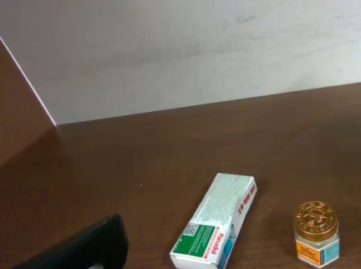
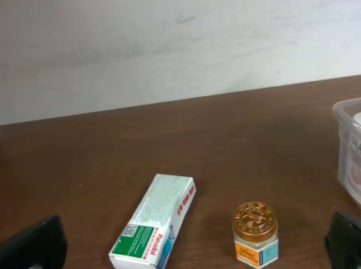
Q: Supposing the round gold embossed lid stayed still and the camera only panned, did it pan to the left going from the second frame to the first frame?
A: yes
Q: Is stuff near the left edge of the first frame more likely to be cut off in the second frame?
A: yes
